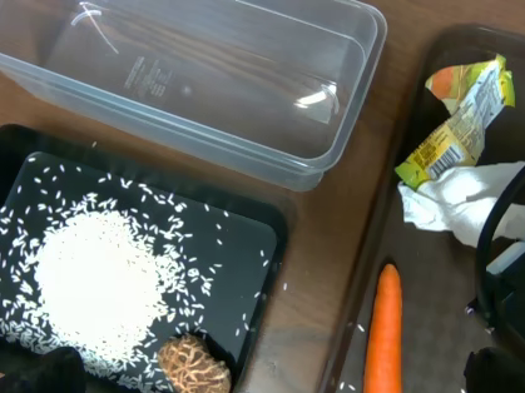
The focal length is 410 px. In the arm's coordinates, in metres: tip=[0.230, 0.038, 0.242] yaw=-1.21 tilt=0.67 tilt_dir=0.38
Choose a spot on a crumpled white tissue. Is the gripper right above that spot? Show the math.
Crumpled white tissue: pixel (464, 207)
Going straight down, the gripper lands at: (280, 329)
Error right in the image ≈ 0.146 m
Error up in the image ≈ 0.096 m
Image right, in the arm's axes = (cos(yaw), sin(yaw)) = (cos(-1.21), sin(-1.21)) = (0.353, -0.936)
Image up, in the arm's axes = (-sin(yaw), cos(yaw)) = (0.936, 0.353)
Move = error right × image right + error up × image up = 0.146 × (0.353, -0.936) + 0.096 × (0.936, 0.353) = (0.141, -0.103) m
Target = tip + move = (0.230, 0.038) + (0.141, -0.103) = (0.371, -0.065) m
Distance to move = √(0.141² + (-0.103)²) = 0.175 m
Lined up (within 0.02 m)? 0.175 ≥ 0.02, so no
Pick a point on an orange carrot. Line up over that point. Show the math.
Orange carrot: pixel (382, 357)
Going straight down, the gripper lands at: (280, 329)
Error right in the image ≈ 0.080 m
Error up in the image ≈ -0.021 m
Image right, in the arm's axes = (cos(yaw), sin(yaw)) = (cos(-1.21), sin(-1.21)) = (0.353, -0.936)
Image up, in the arm's axes = (-sin(yaw), cos(yaw)) = (0.936, 0.353)
Move = error right × image right + error up × image up = 0.080 × (0.353, -0.936) + (-0.021) × (0.936, 0.353) = (0.009, -0.082) m
Target = tip + move = (0.230, 0.038) + (0.009, -0.082) = (0.239, -0.044) m
Distance to move = √(0.009² + (-0.082)²) = 0.082 m
Lined up already (within 0.02 m)? 0.082 ≥ 0.02, so no
